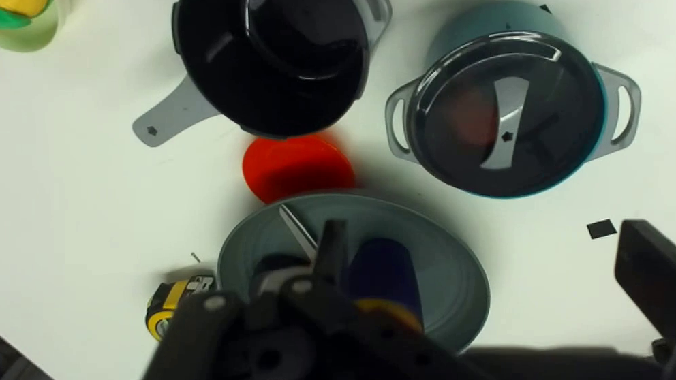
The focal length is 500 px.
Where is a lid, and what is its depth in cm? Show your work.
Position in the image: (506, 118)
Edge pixels: (409, 114), (604, 114)
Apparent size = 604 - 409 = 195 px
True size ≈ 11.4 cm
Distance = focal length × true size / apparent size = 500 × 11.4 / 195 = 29.2 cm
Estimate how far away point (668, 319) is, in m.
0.131
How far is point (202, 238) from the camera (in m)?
0.493
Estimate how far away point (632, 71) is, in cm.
36.2
